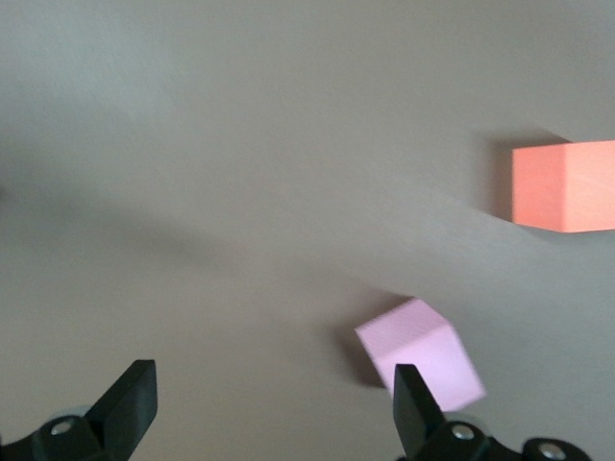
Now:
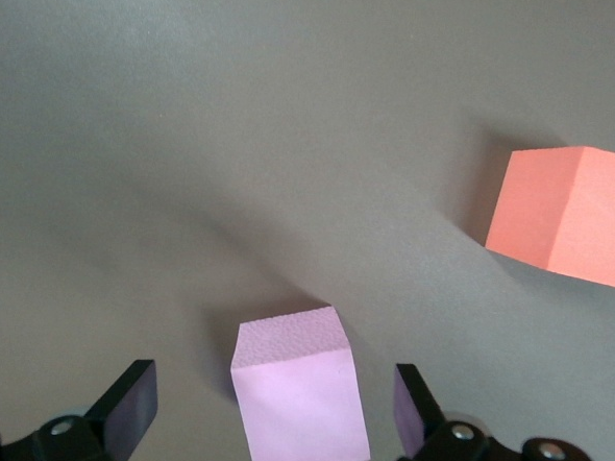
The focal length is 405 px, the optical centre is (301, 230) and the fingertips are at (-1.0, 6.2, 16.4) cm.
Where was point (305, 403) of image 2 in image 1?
[432, 369]
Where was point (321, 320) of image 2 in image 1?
[416, 310]
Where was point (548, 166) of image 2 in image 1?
[543, 159]
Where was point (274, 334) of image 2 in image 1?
[387, 329]
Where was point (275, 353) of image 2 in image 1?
[396, 341]
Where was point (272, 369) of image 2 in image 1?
[401, 352]
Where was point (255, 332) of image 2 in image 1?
[372, 331]
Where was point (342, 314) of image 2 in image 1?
[427, 301]
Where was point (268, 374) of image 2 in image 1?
[400, 357]
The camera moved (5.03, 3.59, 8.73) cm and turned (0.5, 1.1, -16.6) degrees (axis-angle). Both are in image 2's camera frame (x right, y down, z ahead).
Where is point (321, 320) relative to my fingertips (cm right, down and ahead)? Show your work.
Match in image 1: (416, 310)
Lens distortion: small
With the camera's turn undone = (416, 310) rotated by (-0.5, -1.1, 16.6) degrees = (380, 342)
Parallax in x = 380 − 321 = 59 px
Pixels from centre = 380 − 301 = 79 px
Depth = (focal length × move right − pixels from centre × move ahead) ÷ parallax = (405 × 5.03 − 79 × 8.73) ÷ 59 = (2037.15 − 689.67) ÷ 59 = 1347.48 ÷ 59 = 22.8 cm
Right of the camera = (x − centre x) × depth ÷ focal length = (321 − 301) × 22.8 ÷ 405 = 1.1 cm
Down from the camera = (y − centre y) × depth ÷ focal length = (320 − 230) × 22.8 ÷ 405 = 5.1 cm
From the fingertips = (right, down, depth) − fingertips = (1.1, 5.1, 22.8) − (-1.0, 6.2, 16.4) = (2.1, -1.1, 6.4) cm
Between the fingers? no
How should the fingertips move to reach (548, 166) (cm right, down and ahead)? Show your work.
Match in image 1: (543, 159)
Lens distortion: small
With the camera's turn undone = (543, 159) rotated by (-0.5, -1.1, 16.6) degrees = (542, 233)
Parallax in y = 233 − 166 = 67 px
Pixels from centre = 233 − 230 = 3 px
Depth = (focal length × move down − pixels from centre × move ahead) ÷ parallax = (405 × 3.59 − 3 × 8.73) ÷ 67 = (1453.95 − 26.19) ÷ 67 = 1427.76 ÷ 67 = 21.3 cm
Right of the camera ≈ 13.2 cm
Down from the camera ≈ -3.4 cm
From the fingertips = (right, down, depth) − fingertips = (13.2, -3.4, 21.3) − (-1.0, 6.2, 16.4) = (14.2, -9.6, 4.9) cm
Between the fingers? no
